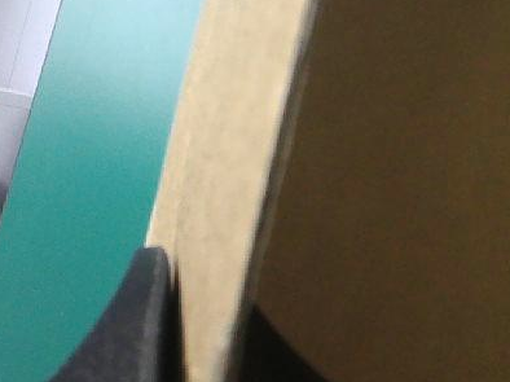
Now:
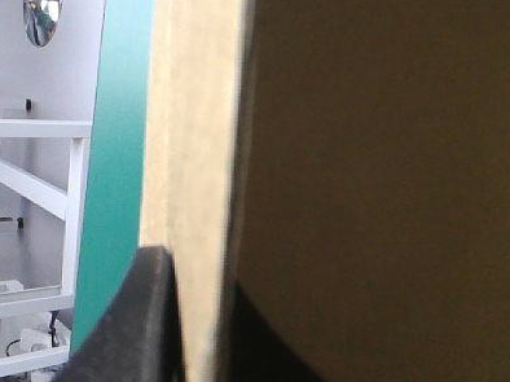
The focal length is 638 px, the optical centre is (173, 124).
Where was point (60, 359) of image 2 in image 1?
out of view
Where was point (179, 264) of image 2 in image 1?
moved
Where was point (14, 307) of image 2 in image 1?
out of view
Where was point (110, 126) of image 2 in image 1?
[56, 101]
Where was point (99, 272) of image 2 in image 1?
[18, 248]
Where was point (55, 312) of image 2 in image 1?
out of view
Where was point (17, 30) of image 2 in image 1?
out of view
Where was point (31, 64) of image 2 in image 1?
out of view
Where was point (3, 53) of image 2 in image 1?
out of view
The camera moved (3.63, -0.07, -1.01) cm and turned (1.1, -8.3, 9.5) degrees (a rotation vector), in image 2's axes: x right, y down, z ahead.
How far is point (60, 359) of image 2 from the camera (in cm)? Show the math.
In image 1: out of view, so can't triangulate
Depth by eye ≈ 254.7 cm
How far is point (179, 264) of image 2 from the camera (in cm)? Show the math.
In image 1: it moved, so can't triangulate
Depth by eye ≈ 10.4 cm
